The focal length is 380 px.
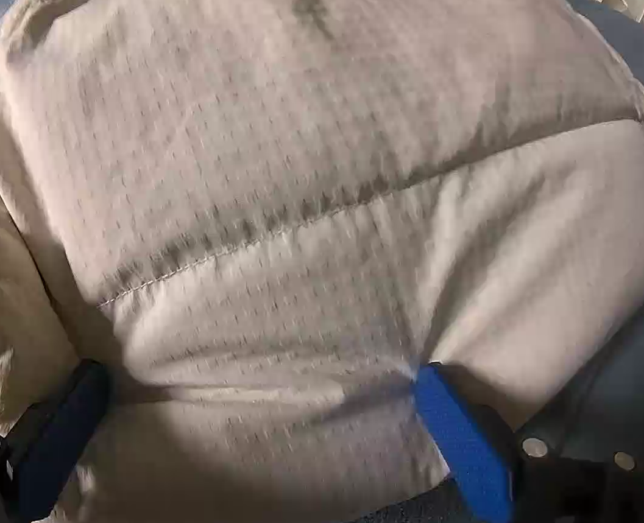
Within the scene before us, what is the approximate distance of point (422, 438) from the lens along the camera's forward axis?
0.10 metres

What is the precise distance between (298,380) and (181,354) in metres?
0.03

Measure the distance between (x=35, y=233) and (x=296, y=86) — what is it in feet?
0.32

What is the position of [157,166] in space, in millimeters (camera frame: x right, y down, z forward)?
(-46, -27, 95)

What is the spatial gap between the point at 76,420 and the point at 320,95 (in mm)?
111

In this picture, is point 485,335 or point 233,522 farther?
point 485,335

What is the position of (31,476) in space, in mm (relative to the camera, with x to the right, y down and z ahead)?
(-60, 47, 52)

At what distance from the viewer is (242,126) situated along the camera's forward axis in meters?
0.10

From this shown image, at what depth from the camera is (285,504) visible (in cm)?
9.0

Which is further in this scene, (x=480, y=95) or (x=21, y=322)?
(x=480, y=95)

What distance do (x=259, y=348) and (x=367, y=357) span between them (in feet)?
0.10

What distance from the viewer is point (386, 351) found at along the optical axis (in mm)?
104

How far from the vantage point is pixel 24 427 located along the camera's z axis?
0.06 meters

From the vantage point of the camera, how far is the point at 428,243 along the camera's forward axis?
0.341 ft

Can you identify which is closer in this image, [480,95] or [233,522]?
[233,522]

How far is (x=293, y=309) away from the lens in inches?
3.86

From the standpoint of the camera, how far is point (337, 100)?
9.8 centimetres
